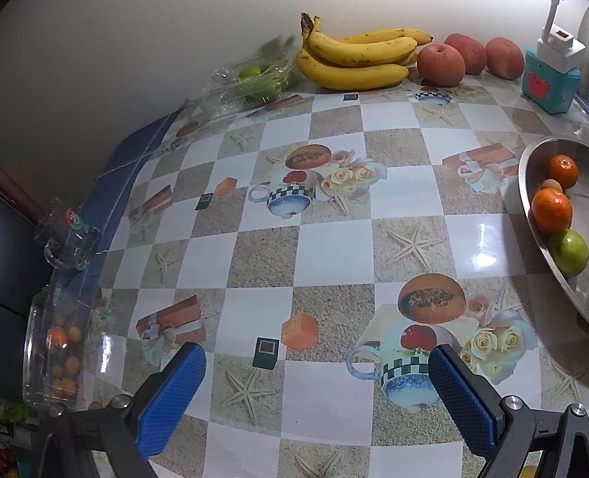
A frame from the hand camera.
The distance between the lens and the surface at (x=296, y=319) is 8.1in.
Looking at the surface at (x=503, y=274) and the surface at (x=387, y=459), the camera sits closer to the surface at (x=387, y=459).
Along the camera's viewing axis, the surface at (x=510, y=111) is 9.7in out.
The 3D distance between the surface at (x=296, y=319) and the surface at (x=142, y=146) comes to 21.2in.
